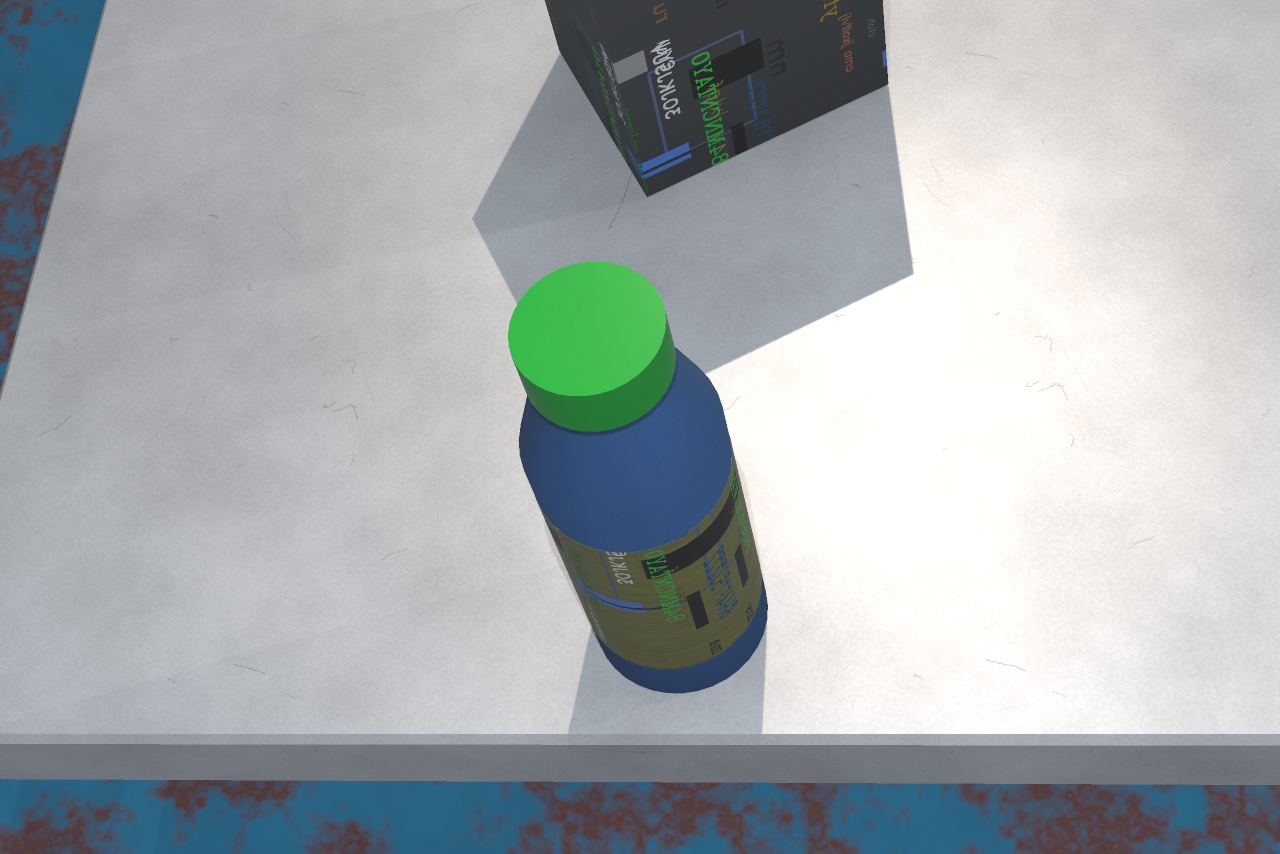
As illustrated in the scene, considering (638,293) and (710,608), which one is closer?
(638,293)

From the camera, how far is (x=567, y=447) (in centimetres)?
36.3

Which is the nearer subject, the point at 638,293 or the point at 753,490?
the point at 638,293

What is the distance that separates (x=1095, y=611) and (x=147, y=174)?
0.303 m

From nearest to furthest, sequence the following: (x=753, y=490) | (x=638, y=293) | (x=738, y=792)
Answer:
(x=638, y=293)
(x=753, y=490)
(x=738, y=792)

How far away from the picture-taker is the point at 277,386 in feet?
1.680

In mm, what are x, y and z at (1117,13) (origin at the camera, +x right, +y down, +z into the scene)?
(135, -117, 531)

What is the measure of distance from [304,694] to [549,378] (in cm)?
15.4

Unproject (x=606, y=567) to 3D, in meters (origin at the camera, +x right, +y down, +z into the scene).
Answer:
(-0.007, 0.029, 0.392)

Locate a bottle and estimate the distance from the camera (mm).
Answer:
[636, 479], 366 mm

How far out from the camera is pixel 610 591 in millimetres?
403

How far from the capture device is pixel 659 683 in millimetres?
444

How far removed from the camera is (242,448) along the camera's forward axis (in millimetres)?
504

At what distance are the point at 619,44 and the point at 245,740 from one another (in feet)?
0.643

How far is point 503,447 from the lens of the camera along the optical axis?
49.1cm

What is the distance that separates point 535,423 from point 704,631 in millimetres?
80

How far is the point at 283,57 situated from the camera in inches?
22.59

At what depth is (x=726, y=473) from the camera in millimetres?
386
